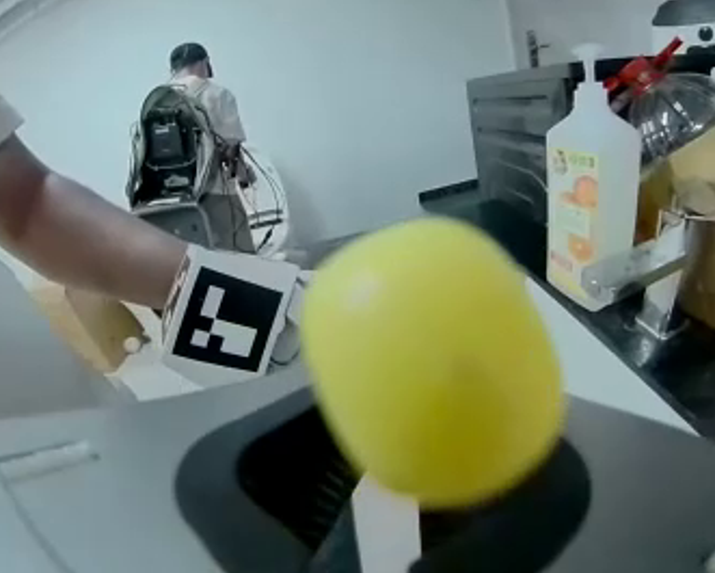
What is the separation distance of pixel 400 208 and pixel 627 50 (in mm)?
2473

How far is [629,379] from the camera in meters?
0.28

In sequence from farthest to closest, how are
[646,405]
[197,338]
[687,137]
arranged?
[687,137]
[646,405]
[197,338]

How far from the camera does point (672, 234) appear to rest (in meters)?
0.23

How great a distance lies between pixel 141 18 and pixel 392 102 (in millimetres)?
1868

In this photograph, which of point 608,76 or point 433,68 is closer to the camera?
point 608,76

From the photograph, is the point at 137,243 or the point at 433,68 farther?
the point at 433,68

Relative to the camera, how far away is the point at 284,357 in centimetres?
20.5

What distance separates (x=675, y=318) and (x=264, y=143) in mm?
2246

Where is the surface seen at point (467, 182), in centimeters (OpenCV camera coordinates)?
(82.9, -76.0, 227.0)

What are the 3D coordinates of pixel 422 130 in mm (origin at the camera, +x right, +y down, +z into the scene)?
(447, -1078, 2067)

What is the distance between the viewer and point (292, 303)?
204 mm

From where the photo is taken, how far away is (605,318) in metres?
0.34

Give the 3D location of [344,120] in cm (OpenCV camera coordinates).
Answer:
(-10.6, -110.0, 199.3)

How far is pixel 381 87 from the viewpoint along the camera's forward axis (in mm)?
1902

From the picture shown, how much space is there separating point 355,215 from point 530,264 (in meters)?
1.93

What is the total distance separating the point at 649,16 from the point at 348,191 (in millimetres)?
3144

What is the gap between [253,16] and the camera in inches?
63.49

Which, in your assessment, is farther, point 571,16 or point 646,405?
point 571,16

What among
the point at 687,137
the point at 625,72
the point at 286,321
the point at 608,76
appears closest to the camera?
the point at 286,321

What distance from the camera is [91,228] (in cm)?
24.4

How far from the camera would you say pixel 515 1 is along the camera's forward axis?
63.40 inches

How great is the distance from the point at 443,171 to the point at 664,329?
7.118 ft
